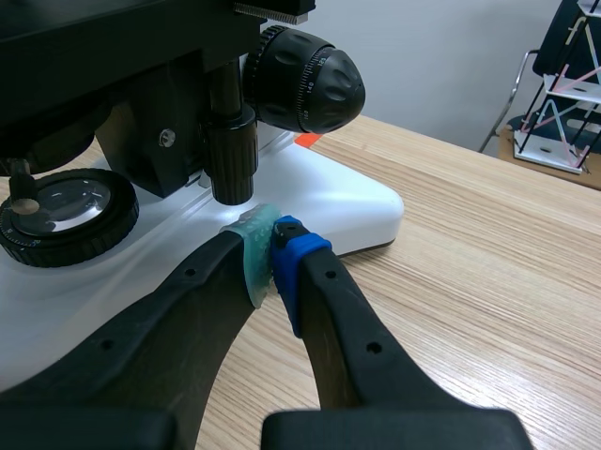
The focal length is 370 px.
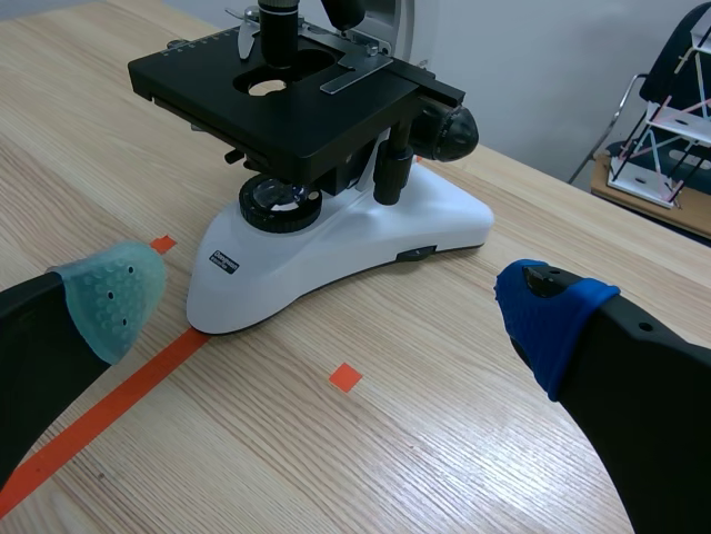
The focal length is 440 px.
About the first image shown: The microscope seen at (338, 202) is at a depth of 26.0 cm.
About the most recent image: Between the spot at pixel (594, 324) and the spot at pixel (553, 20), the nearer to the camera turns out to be the spot at pixel (594, 324).
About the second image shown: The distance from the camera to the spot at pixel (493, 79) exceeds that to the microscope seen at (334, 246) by 94.4 cm.
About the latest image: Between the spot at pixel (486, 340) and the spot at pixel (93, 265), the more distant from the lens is the spot at pixel (486, 340).
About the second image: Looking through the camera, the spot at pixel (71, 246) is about 39.2 cm away.
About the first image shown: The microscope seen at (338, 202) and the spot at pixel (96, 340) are 20.6 cm apart.
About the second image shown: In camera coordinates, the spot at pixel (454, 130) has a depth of 34.8 cm.
